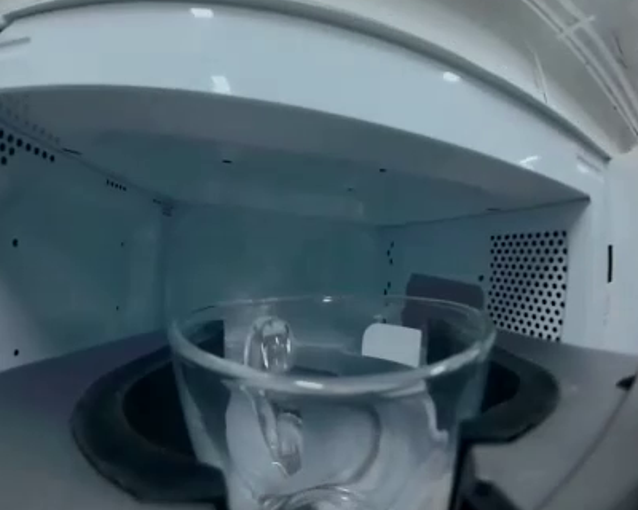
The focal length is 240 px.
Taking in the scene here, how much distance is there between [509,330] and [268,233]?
0.266 m

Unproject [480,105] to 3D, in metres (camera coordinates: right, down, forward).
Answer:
(0.056, -0.048, 0.062)

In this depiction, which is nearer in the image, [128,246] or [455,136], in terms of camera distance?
[455,136]

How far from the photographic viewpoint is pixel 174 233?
277 millimetres

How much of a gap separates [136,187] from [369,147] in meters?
0.214

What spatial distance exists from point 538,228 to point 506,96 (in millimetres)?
98

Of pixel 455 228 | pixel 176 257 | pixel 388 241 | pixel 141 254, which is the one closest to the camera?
pixel 455 228

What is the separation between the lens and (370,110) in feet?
0.180

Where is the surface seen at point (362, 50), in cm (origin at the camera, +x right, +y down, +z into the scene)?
(1.2, -5.7, 5.2)

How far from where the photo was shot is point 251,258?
0.994 feet

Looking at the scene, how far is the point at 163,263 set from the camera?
27.5 cm

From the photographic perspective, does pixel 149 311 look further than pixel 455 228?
Yes

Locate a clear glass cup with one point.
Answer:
[330, 434]

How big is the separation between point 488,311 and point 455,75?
168mm

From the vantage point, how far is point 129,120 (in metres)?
0.058

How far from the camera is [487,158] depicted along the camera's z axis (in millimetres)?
66

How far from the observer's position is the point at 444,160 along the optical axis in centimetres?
7.3

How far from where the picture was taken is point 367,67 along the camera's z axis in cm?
5.3
